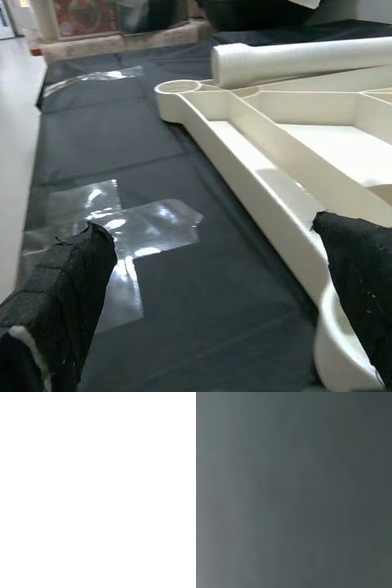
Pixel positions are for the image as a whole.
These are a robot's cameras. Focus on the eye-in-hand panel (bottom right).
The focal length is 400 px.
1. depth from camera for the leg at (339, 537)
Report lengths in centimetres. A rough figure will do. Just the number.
4
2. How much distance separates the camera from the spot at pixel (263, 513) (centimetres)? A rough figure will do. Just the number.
4
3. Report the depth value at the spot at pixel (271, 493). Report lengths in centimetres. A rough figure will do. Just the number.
4
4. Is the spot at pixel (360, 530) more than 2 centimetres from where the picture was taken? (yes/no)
yes
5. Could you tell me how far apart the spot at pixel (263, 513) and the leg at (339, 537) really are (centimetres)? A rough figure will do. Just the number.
1
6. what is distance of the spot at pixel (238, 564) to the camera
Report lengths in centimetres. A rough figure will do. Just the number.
5
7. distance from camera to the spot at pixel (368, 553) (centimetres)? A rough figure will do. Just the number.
4
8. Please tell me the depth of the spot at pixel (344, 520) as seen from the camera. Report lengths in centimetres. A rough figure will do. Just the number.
4
